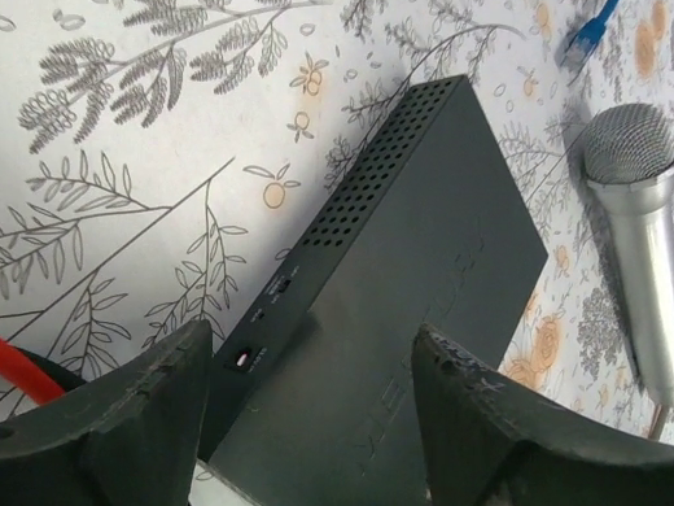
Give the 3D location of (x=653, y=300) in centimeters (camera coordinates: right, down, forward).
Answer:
(20.4, 3.1, 36.3)

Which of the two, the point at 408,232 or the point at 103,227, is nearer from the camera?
the point at 103,227

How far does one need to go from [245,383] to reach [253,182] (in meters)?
0.06

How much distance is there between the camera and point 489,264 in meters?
0.22

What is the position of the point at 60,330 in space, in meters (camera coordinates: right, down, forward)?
(-0.068, 0.019, 0.133)

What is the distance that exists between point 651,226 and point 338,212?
0.761 feet

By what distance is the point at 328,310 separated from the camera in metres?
0.16

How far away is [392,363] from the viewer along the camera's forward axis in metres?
0.18

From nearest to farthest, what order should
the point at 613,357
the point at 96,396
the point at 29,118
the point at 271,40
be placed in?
the point at 96,396, the point at 29,118, the point at 271,40, the point at 613,357

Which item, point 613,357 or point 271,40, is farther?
point 613,357

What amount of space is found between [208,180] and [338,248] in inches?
1.72

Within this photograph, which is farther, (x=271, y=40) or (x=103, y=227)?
(x=271, y=40)

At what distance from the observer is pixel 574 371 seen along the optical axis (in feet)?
1.13

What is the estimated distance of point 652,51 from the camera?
42.1cm

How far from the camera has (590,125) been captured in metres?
0.32

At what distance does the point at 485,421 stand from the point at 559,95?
278mm

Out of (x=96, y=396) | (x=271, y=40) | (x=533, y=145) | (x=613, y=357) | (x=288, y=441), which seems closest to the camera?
(x=96, y=396)

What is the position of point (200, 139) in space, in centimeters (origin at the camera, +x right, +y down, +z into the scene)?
(-3.9, -3.2, 15.9)

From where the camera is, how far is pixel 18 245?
126mm

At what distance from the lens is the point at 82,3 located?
0.14m

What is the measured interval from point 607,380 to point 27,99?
0.38m

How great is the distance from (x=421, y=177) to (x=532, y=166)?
0.13 metres

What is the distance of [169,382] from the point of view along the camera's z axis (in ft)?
0.34
